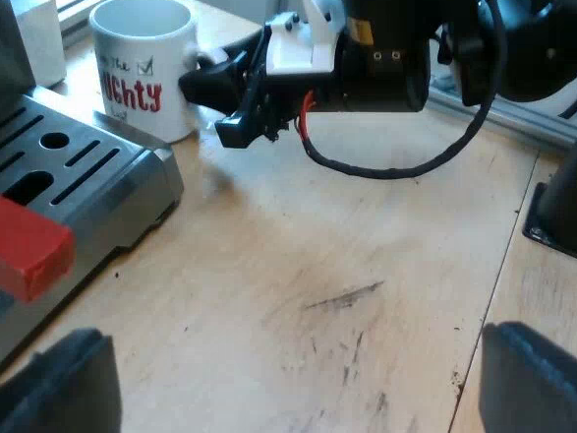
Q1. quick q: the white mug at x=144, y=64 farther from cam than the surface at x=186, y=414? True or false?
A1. true

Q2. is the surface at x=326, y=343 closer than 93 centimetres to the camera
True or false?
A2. true

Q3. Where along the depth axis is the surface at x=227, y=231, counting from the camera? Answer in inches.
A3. approximately 17.9 inches

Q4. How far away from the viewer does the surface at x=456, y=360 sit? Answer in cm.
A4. approximately 40.0 centimetres

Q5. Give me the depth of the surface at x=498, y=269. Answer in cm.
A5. approximately 46.8 centimetres

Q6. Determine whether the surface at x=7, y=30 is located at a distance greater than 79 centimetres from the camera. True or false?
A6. false

